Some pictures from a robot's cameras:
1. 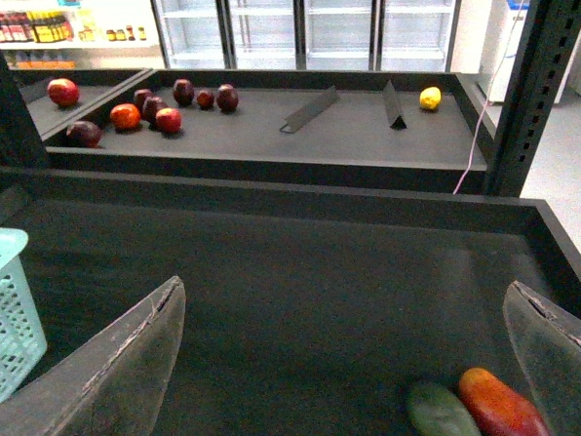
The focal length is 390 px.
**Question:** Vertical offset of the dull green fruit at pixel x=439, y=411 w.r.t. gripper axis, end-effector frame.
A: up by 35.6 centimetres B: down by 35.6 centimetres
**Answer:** B: down by 35.6 centimetres

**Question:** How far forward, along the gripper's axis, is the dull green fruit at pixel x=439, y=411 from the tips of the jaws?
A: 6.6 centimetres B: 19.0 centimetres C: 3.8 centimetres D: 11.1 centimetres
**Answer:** B: 19.0 centimetres

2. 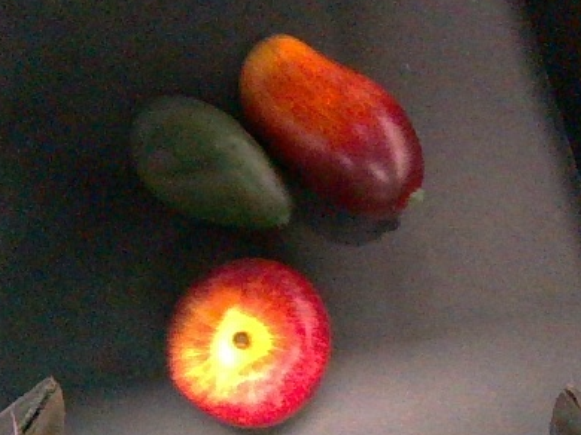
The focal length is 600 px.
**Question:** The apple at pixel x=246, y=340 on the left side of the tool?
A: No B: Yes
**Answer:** B: Yes

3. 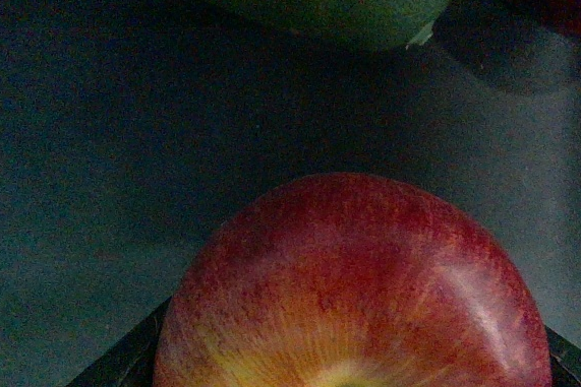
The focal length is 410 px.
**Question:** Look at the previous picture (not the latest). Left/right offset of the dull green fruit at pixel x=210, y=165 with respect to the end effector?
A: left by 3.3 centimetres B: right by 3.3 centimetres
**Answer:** A: left by 3.3 centimetres

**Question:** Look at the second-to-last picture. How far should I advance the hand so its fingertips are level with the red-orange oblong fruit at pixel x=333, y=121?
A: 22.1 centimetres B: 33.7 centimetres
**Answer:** A: 22.1 centimetres

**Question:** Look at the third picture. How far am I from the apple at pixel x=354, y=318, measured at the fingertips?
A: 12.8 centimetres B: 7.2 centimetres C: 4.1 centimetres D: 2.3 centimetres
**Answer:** C: 4.1 centimetres

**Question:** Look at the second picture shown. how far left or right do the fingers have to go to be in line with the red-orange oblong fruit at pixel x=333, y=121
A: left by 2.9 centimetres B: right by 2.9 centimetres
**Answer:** B: right by 2.9 centimetres

